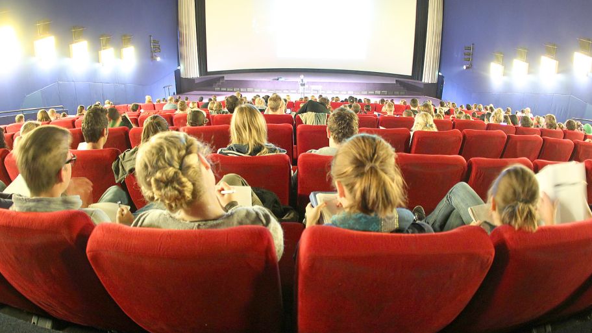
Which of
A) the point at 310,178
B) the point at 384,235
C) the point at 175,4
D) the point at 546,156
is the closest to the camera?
the point at 384,235

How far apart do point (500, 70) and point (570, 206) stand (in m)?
13.5

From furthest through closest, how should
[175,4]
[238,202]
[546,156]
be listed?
[175,4]
[546,156]
[238,202]

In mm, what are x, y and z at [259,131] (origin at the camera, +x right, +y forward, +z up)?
(-262, 2563, 254)

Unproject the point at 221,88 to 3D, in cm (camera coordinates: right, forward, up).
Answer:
(-390, 1832, 405)

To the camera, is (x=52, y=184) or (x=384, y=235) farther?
(x=52, y=184)

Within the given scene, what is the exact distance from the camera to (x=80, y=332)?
1.33 m

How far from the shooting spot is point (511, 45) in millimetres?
12275

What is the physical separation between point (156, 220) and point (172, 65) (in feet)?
59.6

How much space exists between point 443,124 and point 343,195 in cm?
424

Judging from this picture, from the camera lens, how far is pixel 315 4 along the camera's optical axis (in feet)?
52.5

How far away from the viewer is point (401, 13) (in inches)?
656

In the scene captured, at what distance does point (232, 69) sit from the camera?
1784 centimetres

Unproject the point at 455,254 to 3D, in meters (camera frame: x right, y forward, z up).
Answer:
(0.40, 0.89, -0.22)

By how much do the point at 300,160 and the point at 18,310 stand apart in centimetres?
158

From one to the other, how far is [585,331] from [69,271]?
1651 mm

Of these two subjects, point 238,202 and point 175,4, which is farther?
point 175,4

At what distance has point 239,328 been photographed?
1091mm

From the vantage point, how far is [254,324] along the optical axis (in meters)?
1.09

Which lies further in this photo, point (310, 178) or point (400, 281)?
point (310, 178)

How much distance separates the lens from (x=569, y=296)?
4.04 ft

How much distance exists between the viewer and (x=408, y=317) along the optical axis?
1.03 meters

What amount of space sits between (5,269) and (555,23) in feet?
43.2
